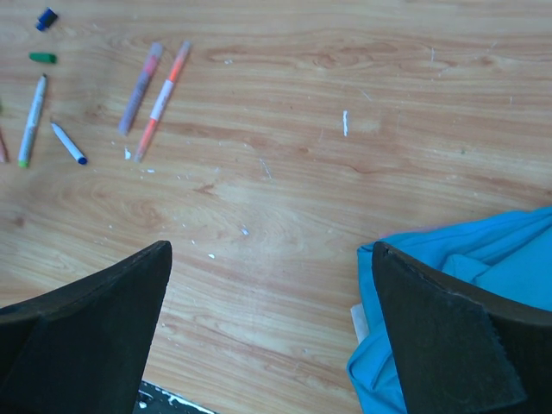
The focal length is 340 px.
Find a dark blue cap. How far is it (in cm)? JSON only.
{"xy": [48, 16], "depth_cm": 46.9}
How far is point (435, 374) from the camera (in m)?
0.091
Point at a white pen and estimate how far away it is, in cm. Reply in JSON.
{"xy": [33, 118], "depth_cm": 44.1}
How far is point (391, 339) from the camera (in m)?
0.127
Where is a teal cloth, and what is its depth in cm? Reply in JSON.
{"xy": [498, 254], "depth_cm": 24.1}
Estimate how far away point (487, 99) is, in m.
0.295
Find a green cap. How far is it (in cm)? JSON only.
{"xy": [47, 58], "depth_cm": 45.6}
